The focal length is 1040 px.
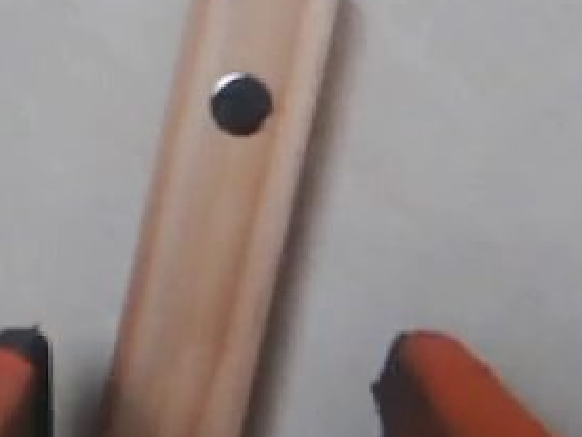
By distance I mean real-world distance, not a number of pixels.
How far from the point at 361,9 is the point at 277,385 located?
0.159 ft

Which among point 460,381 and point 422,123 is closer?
point 460,381

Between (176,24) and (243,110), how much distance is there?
17 mm

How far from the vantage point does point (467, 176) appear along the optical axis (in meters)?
0.13

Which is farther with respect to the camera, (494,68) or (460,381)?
(494,68)

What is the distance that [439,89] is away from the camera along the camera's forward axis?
128 millimetres

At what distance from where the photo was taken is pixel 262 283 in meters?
0.12

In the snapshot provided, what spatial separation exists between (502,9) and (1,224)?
2.69 inches

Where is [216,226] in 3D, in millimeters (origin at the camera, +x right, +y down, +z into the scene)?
(-9, 1, 120)

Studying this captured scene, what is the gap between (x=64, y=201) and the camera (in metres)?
0.13

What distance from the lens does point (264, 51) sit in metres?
0.12

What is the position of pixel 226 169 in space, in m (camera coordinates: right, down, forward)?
(-0.007, -0.006, 0.119)

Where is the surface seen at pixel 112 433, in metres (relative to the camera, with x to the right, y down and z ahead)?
(-0.021, 0.025, 0.124)

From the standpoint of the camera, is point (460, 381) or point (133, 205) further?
point (133, 205)

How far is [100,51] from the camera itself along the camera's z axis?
0.13 metres

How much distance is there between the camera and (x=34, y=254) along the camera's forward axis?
5.21 inches

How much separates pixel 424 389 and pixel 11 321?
0.188 ft

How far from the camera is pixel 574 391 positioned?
0.13 meters

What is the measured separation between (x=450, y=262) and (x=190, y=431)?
0.04m

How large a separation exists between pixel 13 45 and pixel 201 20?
26 millimetres

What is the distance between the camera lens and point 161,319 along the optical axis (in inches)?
4.79
